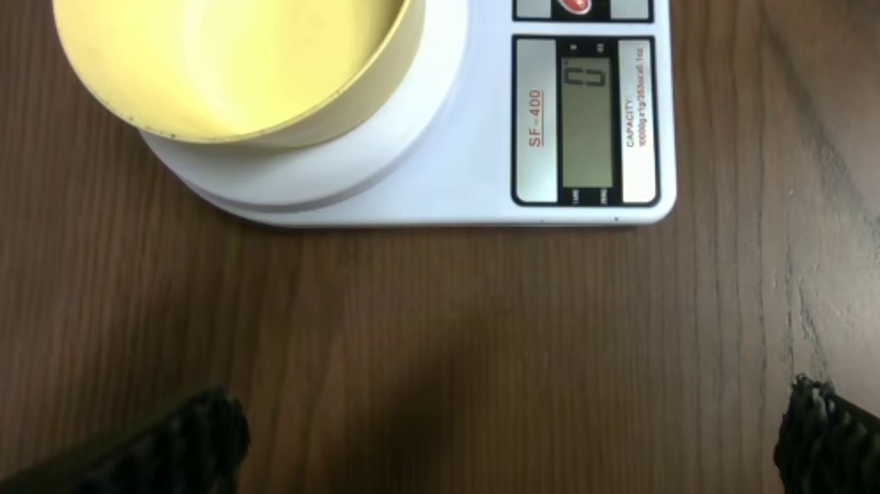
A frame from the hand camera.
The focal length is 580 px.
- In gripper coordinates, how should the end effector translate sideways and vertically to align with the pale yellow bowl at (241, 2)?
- 4.1 in left, 2.0 in up.
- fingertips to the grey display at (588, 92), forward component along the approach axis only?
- Around 5.9 in.
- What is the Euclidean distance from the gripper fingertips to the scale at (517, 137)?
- Around 5.5 in.
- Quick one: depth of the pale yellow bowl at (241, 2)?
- Around 8.6 in.
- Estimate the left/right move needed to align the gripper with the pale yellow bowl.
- 4.1 in left.
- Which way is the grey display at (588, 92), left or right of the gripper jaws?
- Right.
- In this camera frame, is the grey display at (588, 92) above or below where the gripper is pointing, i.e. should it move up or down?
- Up.
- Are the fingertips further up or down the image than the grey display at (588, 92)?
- Down.
